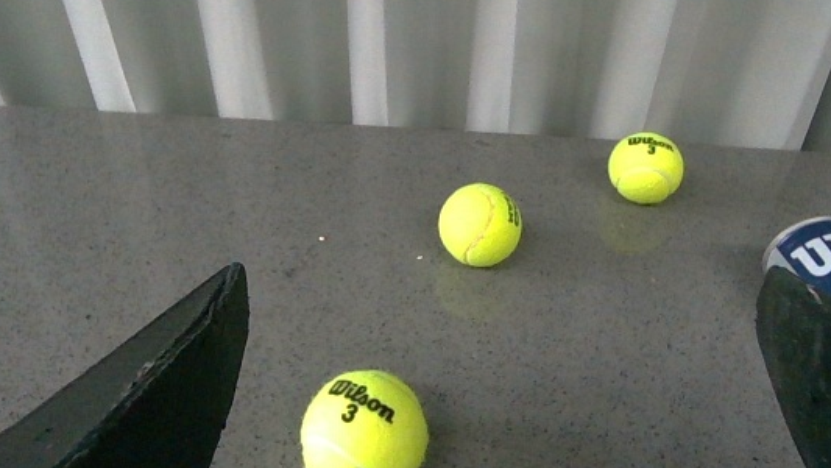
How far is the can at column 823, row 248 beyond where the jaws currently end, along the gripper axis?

Something like 25.9cm.

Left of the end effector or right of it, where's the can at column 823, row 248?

That's right.

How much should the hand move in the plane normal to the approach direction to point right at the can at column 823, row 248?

The gripper should go 25.5cm right and 19.5cm down.

